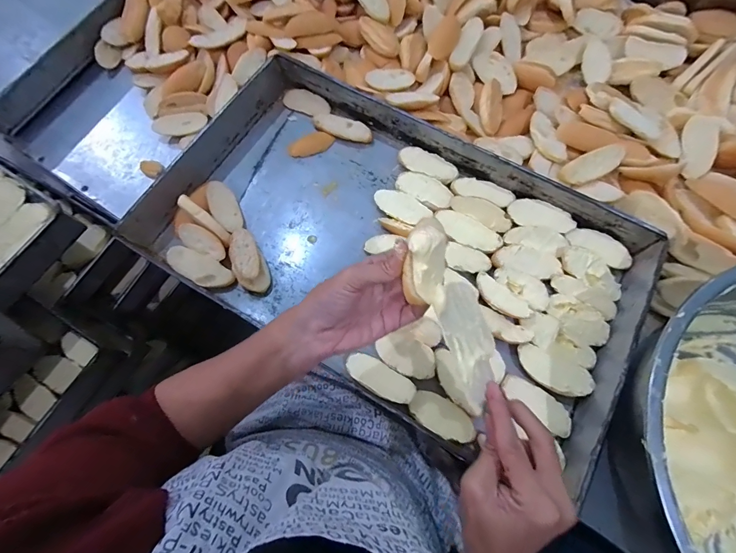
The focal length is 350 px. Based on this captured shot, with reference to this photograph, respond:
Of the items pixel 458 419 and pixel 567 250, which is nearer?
pixel 458 419

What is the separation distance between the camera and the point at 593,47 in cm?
56.1

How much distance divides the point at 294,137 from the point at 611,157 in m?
0.47

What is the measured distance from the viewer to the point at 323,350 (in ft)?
1.01

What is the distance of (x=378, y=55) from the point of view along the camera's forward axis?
0.59 metres

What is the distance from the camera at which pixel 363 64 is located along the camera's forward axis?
0.61 m

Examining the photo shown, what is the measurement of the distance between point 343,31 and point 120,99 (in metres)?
0.40

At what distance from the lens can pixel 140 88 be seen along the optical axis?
1.967 feet

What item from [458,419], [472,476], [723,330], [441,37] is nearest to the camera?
[472,476]

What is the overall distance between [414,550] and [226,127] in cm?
56.1

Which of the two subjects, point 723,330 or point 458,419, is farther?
point 723,330

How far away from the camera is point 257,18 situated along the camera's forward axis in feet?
1.99

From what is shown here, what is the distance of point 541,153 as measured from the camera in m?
0.53

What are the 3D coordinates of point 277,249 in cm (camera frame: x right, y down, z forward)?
(-13.3, -3.9, 51.8)

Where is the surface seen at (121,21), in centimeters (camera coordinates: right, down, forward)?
(-41.9, -43.3, 59.9)

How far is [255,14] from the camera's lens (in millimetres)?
615

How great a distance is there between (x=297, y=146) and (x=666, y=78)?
604mm

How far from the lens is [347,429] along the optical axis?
1.428 feet

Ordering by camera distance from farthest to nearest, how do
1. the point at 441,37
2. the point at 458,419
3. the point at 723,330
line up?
the point at 441,37 > the point at 723,330 > the point at 458,419

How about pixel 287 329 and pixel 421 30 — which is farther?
pixel 421 30

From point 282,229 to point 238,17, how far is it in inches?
15.45

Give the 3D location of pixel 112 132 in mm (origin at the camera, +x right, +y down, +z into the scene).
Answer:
(-423, -239, 585)

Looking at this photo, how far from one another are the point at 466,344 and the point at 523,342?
0.622 ft
